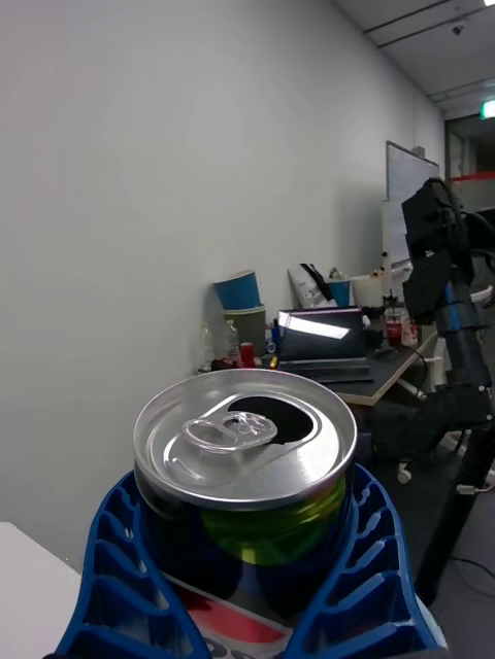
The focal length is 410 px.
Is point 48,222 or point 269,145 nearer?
point 48,222

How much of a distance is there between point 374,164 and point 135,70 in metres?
2.522

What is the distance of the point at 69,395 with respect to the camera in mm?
1289

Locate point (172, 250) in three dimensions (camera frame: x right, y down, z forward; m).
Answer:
(-0.281, -0.327, 1.618)

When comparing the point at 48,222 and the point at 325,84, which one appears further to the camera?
the point at 325,84

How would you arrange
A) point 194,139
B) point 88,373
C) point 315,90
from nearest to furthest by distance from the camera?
point 88,373 < point 194,139 < point 315,90

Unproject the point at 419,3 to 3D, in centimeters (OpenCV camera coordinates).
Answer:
(130.5, -244.6, 297.1)

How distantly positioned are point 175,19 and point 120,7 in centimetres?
28.2

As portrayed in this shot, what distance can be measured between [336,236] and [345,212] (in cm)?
25.0

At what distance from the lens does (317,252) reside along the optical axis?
2621mm

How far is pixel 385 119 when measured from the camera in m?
3.578

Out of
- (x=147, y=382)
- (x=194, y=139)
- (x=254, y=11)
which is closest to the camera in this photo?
(x=147, y=382)

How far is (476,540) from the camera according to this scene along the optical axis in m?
1.730

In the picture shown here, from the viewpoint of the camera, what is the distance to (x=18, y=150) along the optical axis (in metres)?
1.133

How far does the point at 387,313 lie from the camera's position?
6.439ft

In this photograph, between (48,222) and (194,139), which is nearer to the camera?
(48,222)

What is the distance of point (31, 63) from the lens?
3.781 ft

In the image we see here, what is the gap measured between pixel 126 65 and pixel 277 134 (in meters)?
1.003

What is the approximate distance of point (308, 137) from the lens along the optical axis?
8.088 feet

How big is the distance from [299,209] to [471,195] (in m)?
4.958

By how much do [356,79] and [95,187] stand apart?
260.2 cm

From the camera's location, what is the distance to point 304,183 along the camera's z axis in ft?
8.051

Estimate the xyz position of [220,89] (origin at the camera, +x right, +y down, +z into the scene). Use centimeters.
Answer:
(-10.3, -109.6, 180.1)
